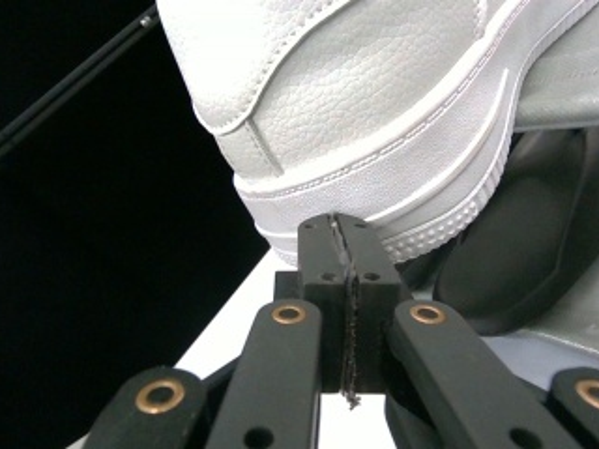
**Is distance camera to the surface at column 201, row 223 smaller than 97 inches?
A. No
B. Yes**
B. Yes

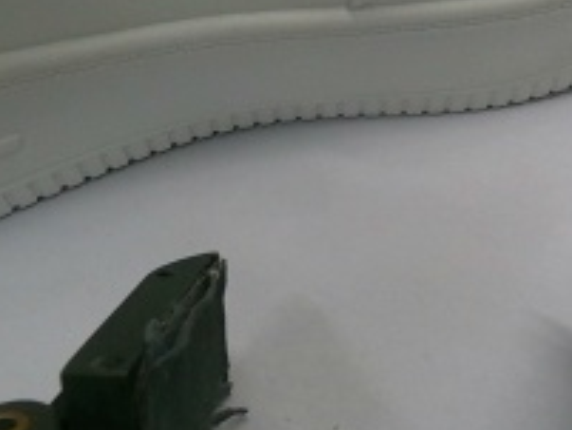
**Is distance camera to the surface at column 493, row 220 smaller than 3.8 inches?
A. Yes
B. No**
B. No

